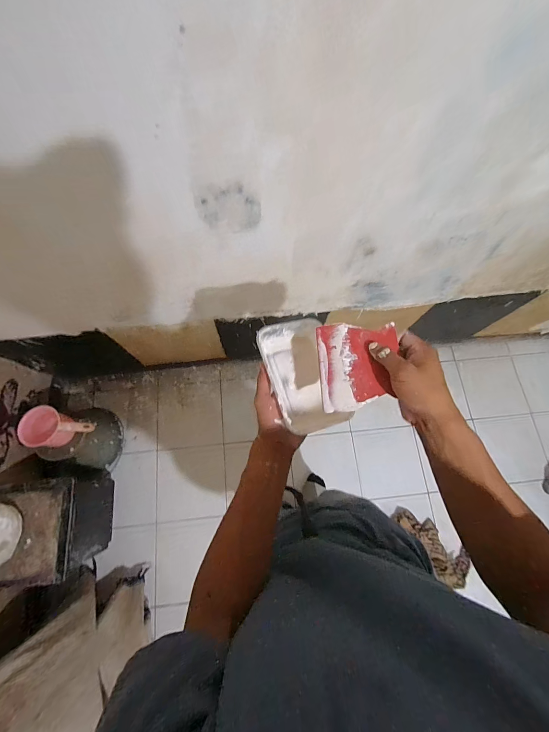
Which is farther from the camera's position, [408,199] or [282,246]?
[282,246]

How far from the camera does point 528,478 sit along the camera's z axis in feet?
4.508

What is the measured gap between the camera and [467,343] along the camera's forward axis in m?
1.525

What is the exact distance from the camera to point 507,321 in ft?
4.223

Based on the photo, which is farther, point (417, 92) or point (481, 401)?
point (481, 401)

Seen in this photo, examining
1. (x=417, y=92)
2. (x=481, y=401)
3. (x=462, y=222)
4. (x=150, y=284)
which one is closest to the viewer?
(x=417, y=92)

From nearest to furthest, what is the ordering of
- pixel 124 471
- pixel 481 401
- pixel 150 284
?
pixel 150 284 < pixel 124 471 < pixel 481 401

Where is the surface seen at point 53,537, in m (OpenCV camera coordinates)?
(-0.651, 0.507, 0.887)

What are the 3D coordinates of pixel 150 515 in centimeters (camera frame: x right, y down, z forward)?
(-52.3, 63.1, 126.7)

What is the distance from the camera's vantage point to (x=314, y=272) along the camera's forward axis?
0.833 meters

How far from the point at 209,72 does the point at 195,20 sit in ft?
0.153

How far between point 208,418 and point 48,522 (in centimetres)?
67.8

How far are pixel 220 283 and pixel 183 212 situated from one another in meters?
0.261

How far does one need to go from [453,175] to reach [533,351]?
1.430m

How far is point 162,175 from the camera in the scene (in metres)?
0.501

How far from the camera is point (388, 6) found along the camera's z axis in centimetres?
33.4

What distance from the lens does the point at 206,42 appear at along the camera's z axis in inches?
13.75

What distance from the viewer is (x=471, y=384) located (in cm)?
151.2

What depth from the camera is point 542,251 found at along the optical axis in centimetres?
85.5

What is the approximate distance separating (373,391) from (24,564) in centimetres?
113.0

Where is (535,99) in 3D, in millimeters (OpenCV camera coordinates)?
(389, -398, 448)

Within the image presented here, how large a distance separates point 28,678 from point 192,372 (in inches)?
41.45

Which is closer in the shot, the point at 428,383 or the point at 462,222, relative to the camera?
the point at 428,383
